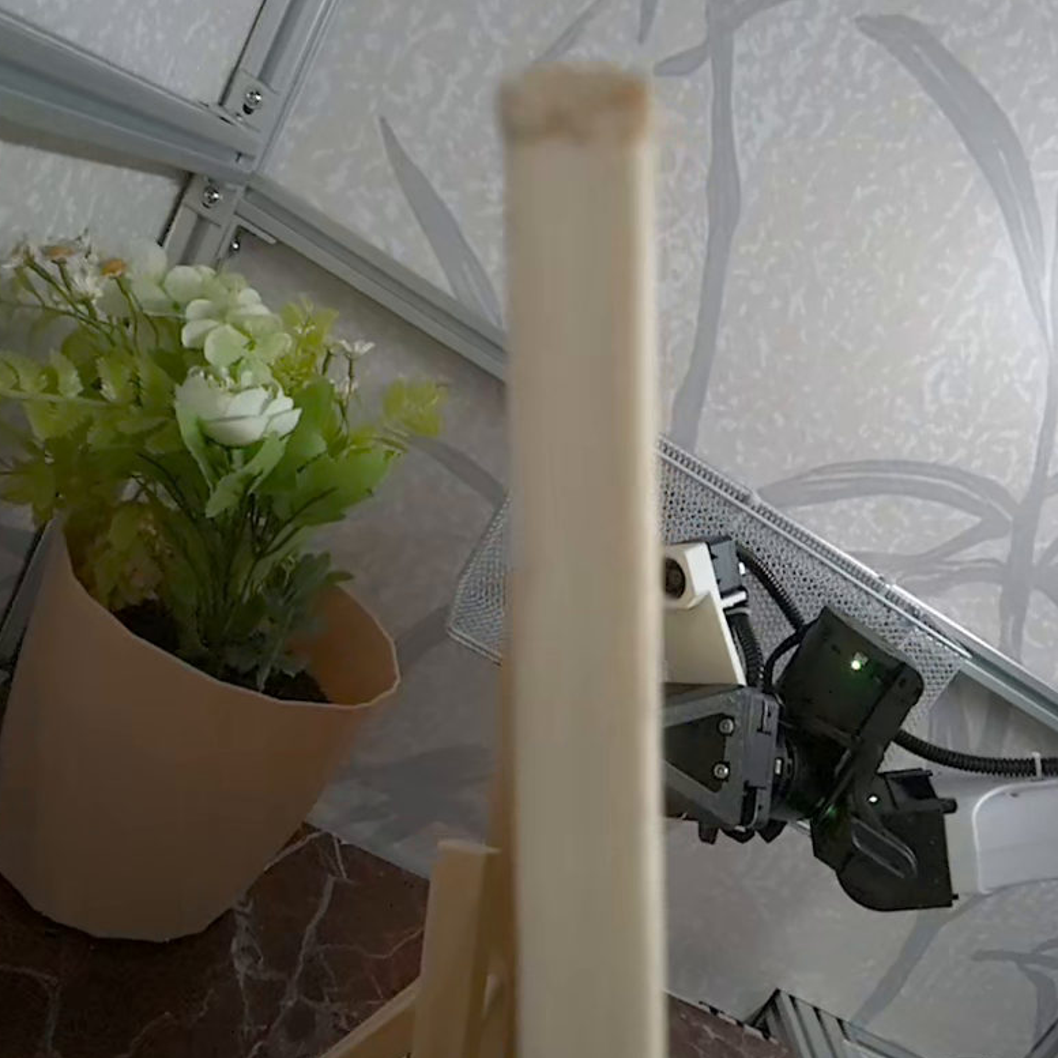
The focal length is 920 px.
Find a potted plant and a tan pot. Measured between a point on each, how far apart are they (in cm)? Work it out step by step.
Potted plant: pixel (189, 444), depth ~ 40.6 cm
Tan pot: pixel (162, 772), depth ~ 46.8 cm
Gap across the image ~ 15.3 cm
Depth gap = 46.8 - 40.6 = 6.2 cm
Distance = sqrt(gap across the image**2 + depth gap**2) = sqrt(15.3**2 + 6.2**2) = 16.5 cm
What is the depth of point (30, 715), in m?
0.480
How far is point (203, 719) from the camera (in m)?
0.456
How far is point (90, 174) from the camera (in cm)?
49.5
